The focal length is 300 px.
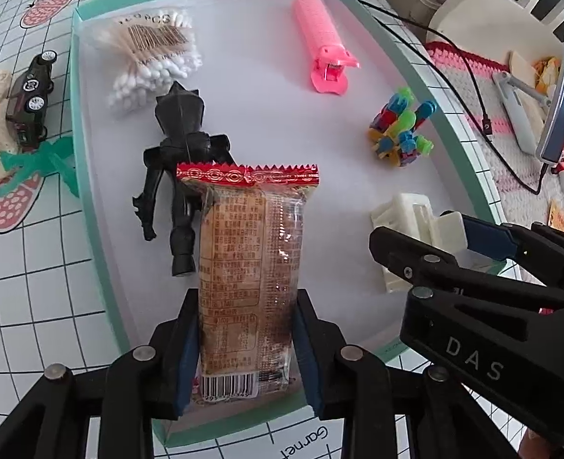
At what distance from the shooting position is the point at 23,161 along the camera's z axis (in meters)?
0.12

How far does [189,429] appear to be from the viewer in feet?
0.34

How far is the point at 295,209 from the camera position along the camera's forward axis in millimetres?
109

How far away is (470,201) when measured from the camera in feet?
0.60

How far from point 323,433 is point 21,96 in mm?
267

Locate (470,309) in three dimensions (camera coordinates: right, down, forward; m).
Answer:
(0.058, 0.024, 0.075)

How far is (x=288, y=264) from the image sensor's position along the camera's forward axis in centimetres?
11.0

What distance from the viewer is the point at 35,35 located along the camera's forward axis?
158mm

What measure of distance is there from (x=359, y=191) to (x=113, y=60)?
6.93 inches

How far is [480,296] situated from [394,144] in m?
0.11

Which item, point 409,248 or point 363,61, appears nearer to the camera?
point 409,248

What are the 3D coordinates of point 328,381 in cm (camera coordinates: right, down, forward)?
(1.4, 4.1, 7.4)

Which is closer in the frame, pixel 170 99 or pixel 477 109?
pixel 170 99

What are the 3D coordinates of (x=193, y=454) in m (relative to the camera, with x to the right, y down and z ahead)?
(-0.043, 0.123, 0.123)

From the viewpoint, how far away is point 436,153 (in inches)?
7.78

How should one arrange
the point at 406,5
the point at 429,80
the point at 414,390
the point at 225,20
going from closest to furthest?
the point at 414,390 < the point at 225,20 < the point at 429,80 < the point at 406,5

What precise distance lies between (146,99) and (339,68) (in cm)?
12.8

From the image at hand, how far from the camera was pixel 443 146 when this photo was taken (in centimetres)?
18.9

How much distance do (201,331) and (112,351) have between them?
0.07 metres

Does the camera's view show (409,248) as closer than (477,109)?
Yes

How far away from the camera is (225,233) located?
0.336 feet

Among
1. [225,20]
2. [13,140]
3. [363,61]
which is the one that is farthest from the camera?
[363,61]

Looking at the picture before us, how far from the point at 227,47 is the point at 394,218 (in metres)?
0.16
